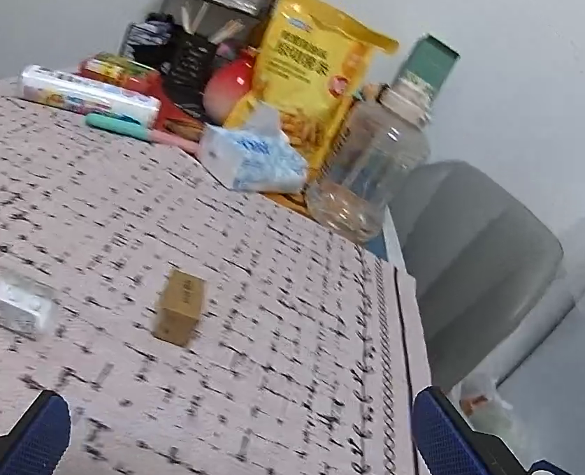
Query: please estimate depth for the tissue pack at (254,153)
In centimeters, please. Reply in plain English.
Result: In this image, the depth of the tissue pack at (254,153) is roughly 53.5cm.
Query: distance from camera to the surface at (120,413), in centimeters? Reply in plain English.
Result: Relative to the camera, the surface at (120,413) sits at a depth of 22.5cm.
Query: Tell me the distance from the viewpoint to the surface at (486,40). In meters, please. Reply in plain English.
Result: From the viewpoint of this photo, the surface at (486,40) is 0.866m away.
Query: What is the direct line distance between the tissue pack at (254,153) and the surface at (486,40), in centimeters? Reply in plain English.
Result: The direct distance between the tissue pack at (254,153) and the surface at (486,40) works out to 71.1cm.
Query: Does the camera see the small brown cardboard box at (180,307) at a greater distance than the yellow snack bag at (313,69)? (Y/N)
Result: N
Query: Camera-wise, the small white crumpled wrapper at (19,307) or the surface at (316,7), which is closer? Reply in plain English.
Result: Comparing how far the small white crumpled wrapper at (19,307) and the surface at (316,7) are from the camera, the nearer is the small white crumpled wrapper at (19,307).
